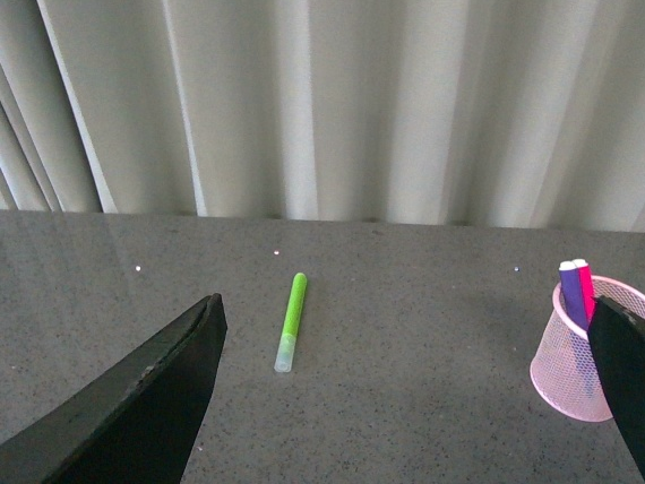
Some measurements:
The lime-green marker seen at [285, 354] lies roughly 36.1 centimetres from the fingertips.
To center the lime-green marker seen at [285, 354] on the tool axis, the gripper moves 8.2 centimetres to the left and 26.2 centimetres down.
